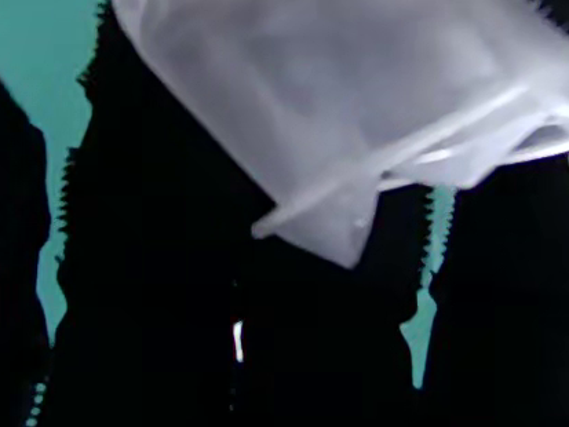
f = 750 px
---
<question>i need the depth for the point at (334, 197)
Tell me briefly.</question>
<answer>Roughly 9.8 cm.</answer>
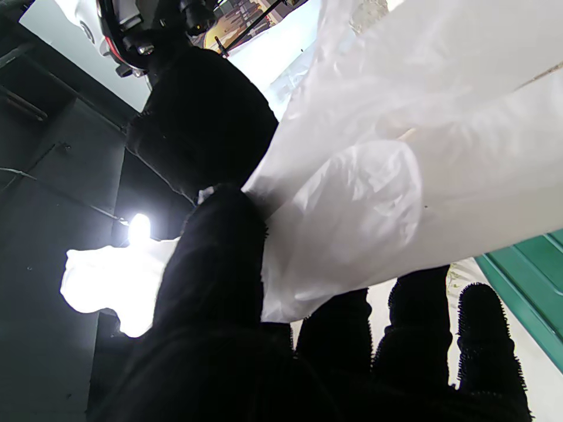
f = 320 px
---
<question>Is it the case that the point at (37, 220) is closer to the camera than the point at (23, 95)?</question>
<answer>yes</answer>
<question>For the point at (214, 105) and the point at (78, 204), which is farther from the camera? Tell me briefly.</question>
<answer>Probably the point at (78, 204).</answer>
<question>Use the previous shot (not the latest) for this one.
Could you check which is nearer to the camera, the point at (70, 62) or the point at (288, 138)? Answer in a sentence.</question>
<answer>The point at (288, 138) is in front.</answer>
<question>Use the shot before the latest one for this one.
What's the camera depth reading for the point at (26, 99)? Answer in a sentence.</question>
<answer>I'd estimate 16.4 cm.</answer>
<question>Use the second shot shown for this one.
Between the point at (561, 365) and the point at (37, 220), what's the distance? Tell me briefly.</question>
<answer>Best guess: 367.9 cm.</answer>
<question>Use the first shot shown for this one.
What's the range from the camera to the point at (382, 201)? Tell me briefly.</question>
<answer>10.1 cm.</answer>
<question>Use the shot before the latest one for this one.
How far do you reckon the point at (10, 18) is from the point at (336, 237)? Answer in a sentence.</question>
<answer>My estimate is 10.4 cm.</answer>
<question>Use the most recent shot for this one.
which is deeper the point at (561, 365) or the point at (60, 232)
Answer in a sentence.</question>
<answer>The point at (60, 232) is the farther one.</answer>
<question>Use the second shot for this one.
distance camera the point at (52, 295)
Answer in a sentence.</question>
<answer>It's about 268.6 cm away.</answer>
